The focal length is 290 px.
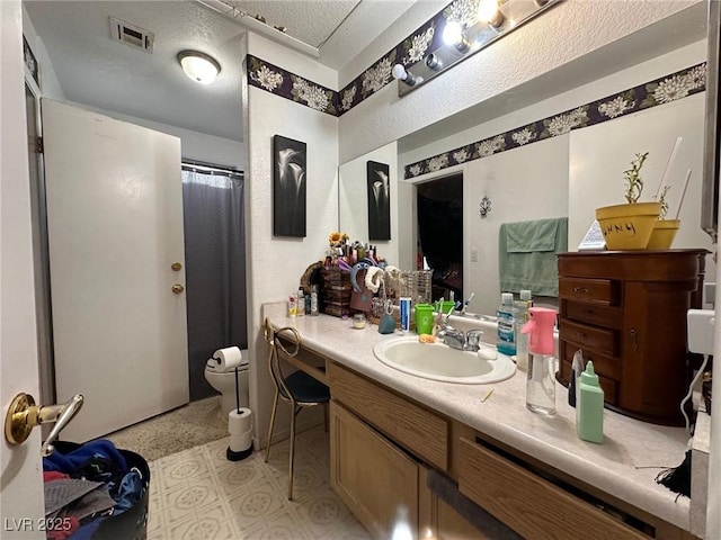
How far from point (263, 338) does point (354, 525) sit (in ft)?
3.24

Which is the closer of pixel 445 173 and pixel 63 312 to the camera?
pixel 445 173

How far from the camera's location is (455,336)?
109 centimetres

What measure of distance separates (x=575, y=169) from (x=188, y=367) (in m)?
2.62

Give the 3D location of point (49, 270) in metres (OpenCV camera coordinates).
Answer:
(-1.75, 0.00, 1.63)

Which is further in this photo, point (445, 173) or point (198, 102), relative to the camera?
point (198, 102)

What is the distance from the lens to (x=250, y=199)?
64.4 inches

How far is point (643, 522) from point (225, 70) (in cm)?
256

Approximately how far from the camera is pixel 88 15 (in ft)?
4.66

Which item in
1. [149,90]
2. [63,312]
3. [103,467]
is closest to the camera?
[103,467]

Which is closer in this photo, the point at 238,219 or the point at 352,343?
the point at 352,343

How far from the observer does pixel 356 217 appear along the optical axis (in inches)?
74.7

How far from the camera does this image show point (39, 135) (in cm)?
158

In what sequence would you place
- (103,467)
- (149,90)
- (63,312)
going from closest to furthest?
(103,467), (63,312), (149,90)

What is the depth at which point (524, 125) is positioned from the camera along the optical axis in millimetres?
1096

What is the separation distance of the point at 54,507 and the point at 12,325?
0.76 metres

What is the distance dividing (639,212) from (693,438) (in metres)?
0.44

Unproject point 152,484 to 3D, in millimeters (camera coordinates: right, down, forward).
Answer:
(-1017, 1050, 1418)

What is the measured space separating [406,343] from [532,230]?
25.6 inches

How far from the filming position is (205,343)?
2.36 metres

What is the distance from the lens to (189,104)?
2268 mm

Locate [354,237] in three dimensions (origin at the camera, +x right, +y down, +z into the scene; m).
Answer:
(-0.04, -0.21, 1.90)

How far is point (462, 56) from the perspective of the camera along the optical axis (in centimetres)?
123
